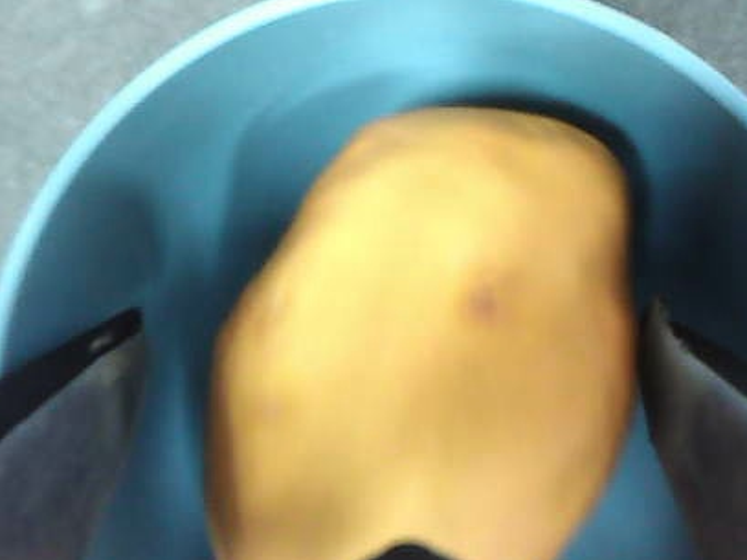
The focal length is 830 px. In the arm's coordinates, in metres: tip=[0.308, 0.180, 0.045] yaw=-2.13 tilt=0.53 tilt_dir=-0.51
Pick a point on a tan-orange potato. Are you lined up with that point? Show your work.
Tan-orange potato: pixel (424, 358)
Where the gripper would land: (394, 331)
Gap right in the image ≈ 0.004 m
Gap up in the image ≈ -0.002 m
Image right, in the arm's axes = (cos(yaw), sin(yaw)) = (cos(-2.13), sin(-2.13)) = (-0.531, -0.848)
Image up, in the arm's axes = (-sin(yaw), cos(yaw)) = (0.848, -0.531)
Move = gap right · image right + gap up · image up = 0.004 · (-0.531, -0.848) + (-0.002) · (0.848, -0.531) = (-0.004, -0.002) m
New position = tip + move = (0.308, 0.180) + (-0.004, -0.002) = (0.304, 0.178) m
Length of the move = √((-0.004)² + (-0.002)²) = 0.004 m
Lined up (within 0.02 m)? 0.004 < 0.02, so yes
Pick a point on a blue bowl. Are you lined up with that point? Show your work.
Blue bowl: pixel (162, 158)
Where the gripper would land: (394, 331)
Gap right in the image ≈ -0.037 m
Gap up in the image ≈ 0.027 m
Image right, in the arm's axes = (cos(yaw), sin(yaw)) = (cos(-2.13), sin(-2.13)) = (-0.531, -0.848)
Image up, in the arm's axes = (-sin(yaw), cos(yaw)) = (0.848, -0.531)
Move = gap right · image right + gap up · image up = -0.037 · (-0.531, -0.848) + 0.027 · (0.848, -0.531) = (0.043, 0.017) m
New position = tip + move = (0.308, 0.180) + (0.043, 0.017) = (0.351, 0.197) m
Length of the move = √(0.043² + 0.017²) = 0.046 m
Lined up (within 0.02 m)? 0.046 ≥ 0.02, so no
